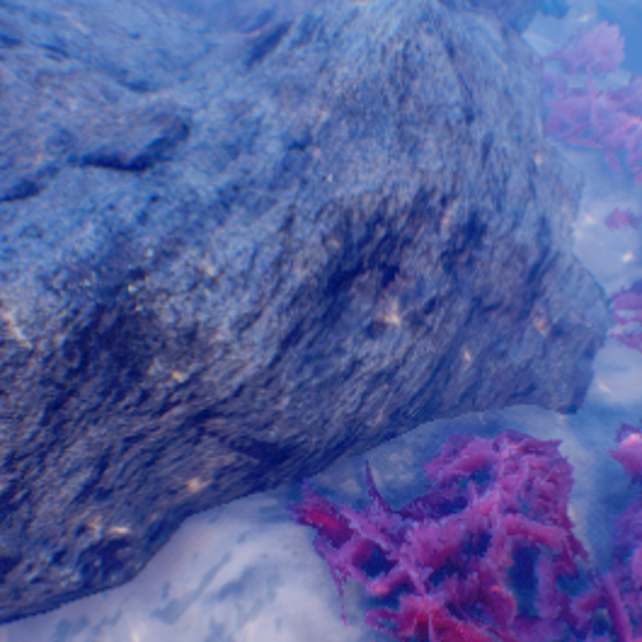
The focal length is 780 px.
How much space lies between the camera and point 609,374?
325 inches

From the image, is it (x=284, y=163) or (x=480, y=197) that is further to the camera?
(x=480, y=197)

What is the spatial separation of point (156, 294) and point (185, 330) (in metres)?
0.27

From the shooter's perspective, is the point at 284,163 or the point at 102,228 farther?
the point at 284,163

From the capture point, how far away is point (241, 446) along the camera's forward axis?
544 centimetres

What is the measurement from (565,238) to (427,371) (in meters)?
2.34

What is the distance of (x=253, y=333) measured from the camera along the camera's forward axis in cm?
499

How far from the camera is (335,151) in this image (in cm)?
561

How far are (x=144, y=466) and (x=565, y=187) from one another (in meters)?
5.14

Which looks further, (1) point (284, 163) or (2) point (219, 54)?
(2) point (219, 54)

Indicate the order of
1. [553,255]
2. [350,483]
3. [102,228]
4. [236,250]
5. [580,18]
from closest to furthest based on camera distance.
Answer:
1. [102,228]
2. [236,250]
3. [350,483]
4. [553,255]
5. [580,18]

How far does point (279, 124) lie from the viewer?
5.51 metres

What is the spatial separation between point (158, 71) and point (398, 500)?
3.83m

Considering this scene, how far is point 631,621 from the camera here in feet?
16.7

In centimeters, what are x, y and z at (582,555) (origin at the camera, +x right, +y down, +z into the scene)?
(206, 185, 570)

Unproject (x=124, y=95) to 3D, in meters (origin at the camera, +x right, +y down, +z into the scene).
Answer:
(-1.31, -1.49, 5.84)

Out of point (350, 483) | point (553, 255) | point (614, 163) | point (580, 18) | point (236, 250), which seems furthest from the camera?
point (580, 18)

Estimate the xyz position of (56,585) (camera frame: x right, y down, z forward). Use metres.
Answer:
(-1.74, 1.78, 5.14)

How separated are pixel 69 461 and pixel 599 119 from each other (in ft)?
29.7

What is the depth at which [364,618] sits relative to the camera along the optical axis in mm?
4974

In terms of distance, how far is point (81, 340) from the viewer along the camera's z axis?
463cm

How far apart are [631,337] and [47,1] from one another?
6.57 meters

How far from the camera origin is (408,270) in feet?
19.3
